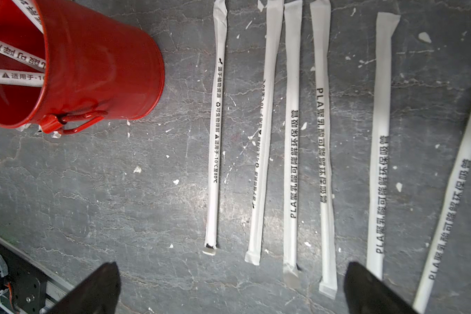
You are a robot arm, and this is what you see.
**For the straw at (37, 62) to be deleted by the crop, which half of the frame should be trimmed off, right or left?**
left

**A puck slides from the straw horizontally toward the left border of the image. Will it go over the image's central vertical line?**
no

